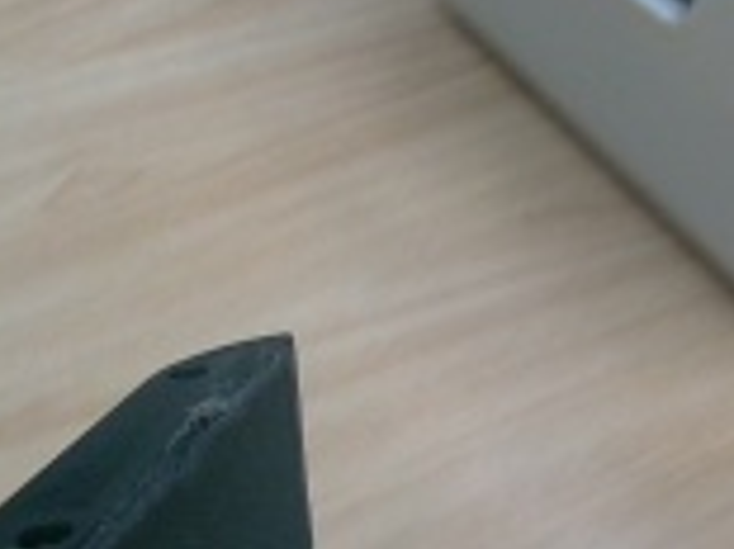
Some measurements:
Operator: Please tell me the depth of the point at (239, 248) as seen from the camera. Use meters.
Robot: 0.229 m
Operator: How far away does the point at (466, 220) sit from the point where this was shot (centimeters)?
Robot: 23.0 cm
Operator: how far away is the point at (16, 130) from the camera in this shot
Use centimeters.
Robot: 26.5 cm
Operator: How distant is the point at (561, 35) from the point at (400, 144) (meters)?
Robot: 0.046 m
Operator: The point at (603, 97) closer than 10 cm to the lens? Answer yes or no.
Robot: No
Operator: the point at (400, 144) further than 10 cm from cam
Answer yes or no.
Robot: Yes
